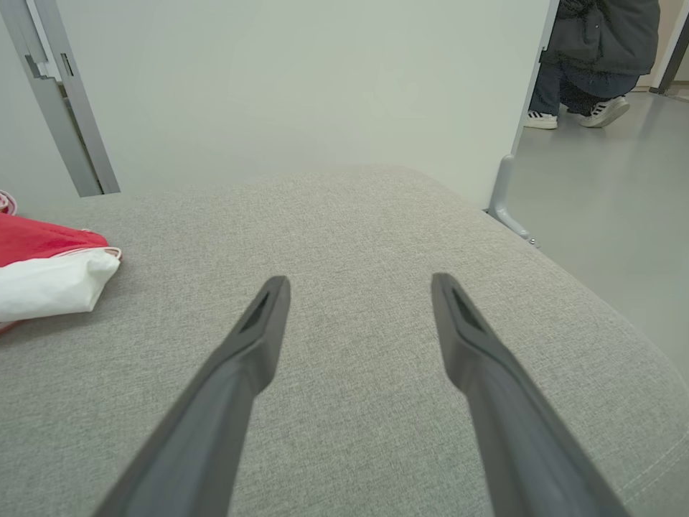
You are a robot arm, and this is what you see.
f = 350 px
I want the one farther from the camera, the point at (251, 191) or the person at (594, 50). The person at (594, 50)
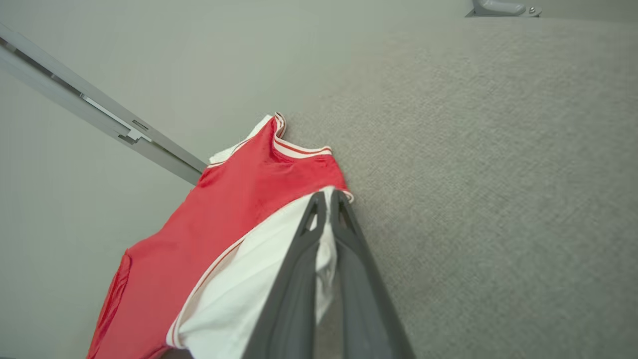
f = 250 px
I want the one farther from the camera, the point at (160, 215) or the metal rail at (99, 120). The point at (160, 215)
